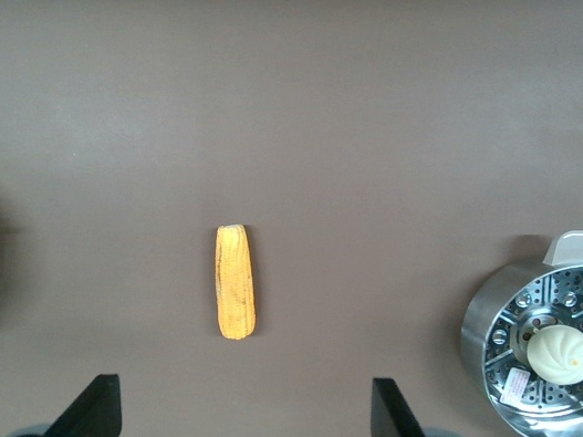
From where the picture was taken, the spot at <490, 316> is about 20.8 inches away.
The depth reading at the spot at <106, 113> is 23.3 inches.
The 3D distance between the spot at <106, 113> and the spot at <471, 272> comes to 21.8 inches.
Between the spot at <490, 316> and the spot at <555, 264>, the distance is 4.0 inches.
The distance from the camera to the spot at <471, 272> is 23.4 inches.
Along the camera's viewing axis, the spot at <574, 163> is 22.8 inches out.
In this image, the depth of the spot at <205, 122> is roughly 23.2 inches.
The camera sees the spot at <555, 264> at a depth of 20.7 inches.
